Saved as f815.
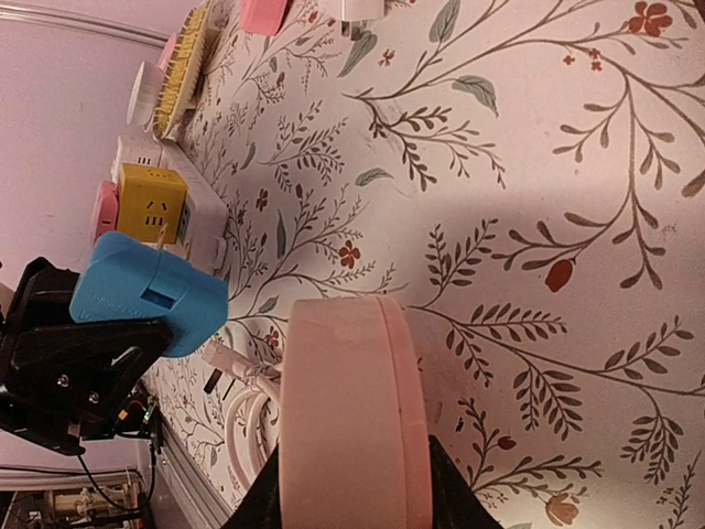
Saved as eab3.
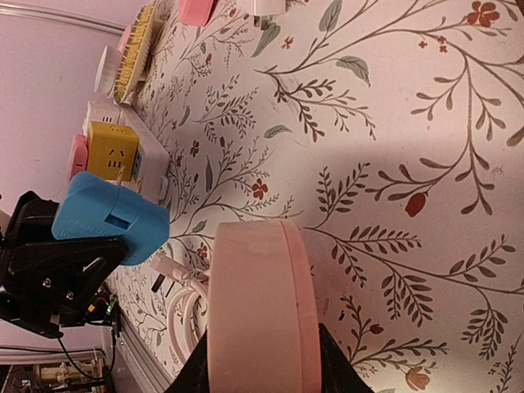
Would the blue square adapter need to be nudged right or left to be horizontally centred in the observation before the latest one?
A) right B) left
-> A
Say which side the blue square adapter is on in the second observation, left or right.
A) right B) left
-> B
